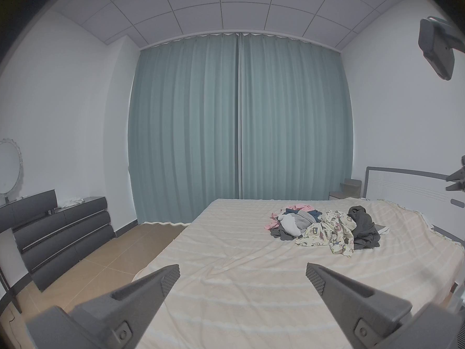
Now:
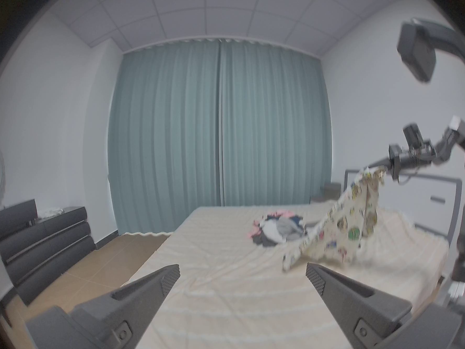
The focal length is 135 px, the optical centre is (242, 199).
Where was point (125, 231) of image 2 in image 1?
[144, 220]
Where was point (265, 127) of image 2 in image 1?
[284, 120]
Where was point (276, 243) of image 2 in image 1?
[294, 236]
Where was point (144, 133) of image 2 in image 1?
[164, 126]
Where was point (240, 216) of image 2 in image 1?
[258, 209]
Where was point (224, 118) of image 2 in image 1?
[243, 111]
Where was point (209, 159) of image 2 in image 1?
[228, 151]
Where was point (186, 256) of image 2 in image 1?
[203, 245]
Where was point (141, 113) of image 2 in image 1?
[160, 107]
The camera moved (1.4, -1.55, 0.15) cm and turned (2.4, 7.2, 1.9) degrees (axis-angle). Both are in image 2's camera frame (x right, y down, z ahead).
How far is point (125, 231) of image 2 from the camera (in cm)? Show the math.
In image 1: (144, 220)
Lens distortion: too large to triangulate
Depth ~ 160.4 cm
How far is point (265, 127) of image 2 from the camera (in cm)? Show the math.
In image 1: (284, 120)
Lens distortion: too large to triangulate
Depth ~ 164.7 cm
